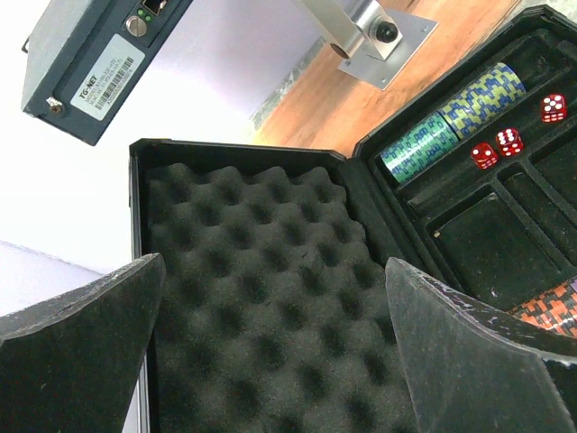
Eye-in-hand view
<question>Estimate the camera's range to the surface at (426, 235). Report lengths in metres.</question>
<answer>0.355 metres.</answer>
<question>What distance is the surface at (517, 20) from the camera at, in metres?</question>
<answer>0.348 metres.</answer>
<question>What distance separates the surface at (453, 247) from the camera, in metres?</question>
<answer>0.353 metres.</answer>
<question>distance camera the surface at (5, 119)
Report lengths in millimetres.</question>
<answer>525 millimetres.</answer>
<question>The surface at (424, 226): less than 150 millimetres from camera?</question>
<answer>No.</answer>
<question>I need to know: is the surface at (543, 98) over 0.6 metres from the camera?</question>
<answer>No.</answer>
